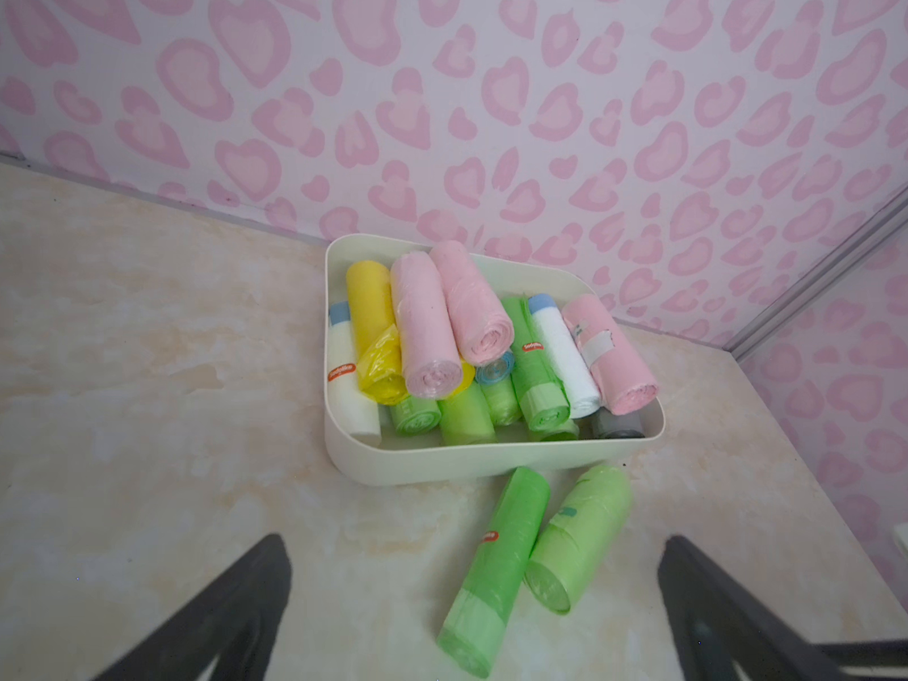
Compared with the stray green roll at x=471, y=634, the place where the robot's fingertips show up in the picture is higher.
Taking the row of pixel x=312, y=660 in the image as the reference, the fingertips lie above it.
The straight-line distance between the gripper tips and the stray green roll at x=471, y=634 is 212 mm.
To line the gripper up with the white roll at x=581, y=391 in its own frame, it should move 111 mm right and 132 mm down.
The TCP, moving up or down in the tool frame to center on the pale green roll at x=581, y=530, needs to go 197 mm down.
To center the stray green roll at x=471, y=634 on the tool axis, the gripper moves 1 mm left and 195 mm down.
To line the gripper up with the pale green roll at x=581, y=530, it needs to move 93 mm right.
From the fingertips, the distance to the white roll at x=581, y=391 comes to 313 mm.
